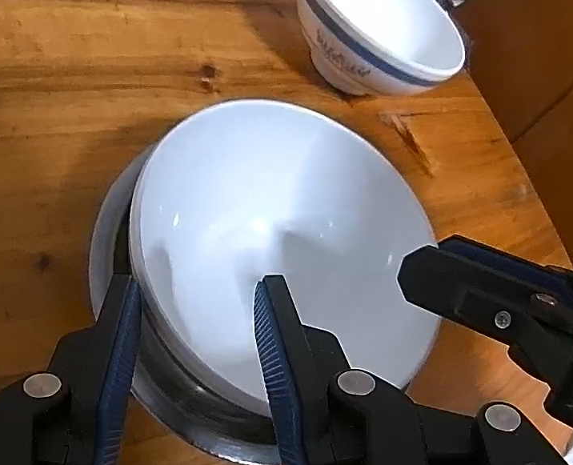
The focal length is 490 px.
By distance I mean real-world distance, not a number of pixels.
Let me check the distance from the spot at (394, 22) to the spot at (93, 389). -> They're about 12.0 inches apart.
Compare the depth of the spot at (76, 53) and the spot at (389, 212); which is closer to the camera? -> The spot at (389, 212) sits closer.
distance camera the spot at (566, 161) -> The depth is 35.6 inches.
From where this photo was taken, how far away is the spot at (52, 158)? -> Somewhere near 7.5 inches.
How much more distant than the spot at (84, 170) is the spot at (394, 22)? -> Close to 4.4 inches.
